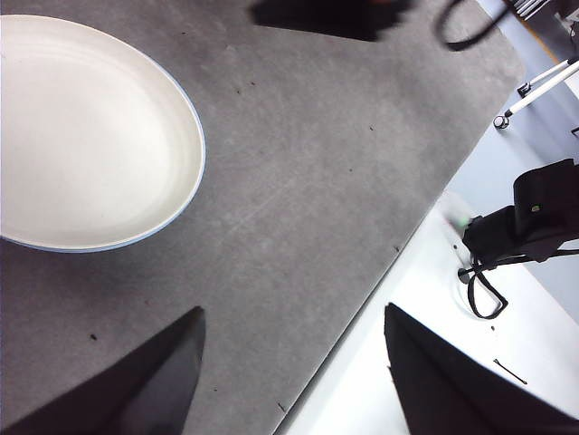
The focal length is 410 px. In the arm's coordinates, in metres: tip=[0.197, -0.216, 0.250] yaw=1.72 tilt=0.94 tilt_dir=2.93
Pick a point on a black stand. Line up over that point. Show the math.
Black stand: pixel (525, 217)
Where the gripper would land: (166, 393)
Error right in the image ≈ 0.335 m
Error up in the image ≈ 0.177 m
Image right, in the arm's axes = (cos(yaw), sin(yaw)) = (cos(1.72), sin(1.72)) = (-0.149, 0.989)
Image up, in the arm's axes = (-sin(yaw), cos(yaw)) = (-0.989, -0.149)
Move = error right · image right + error up · image up = 0.335 · (-0.149, 0.989) + 0.177 · (-0.989, -0.149) = (-0.225, 0.305) m
Target = tip + move = (0.197, -0.216) + (-0.225, 0.305) = (-0.028, 0.089) m
Distance to move = √((-0.225)² + 0.305²) = 0.379 m
Already lined up (within 0.02 m)? 0.379 ≥ 0.02, so no
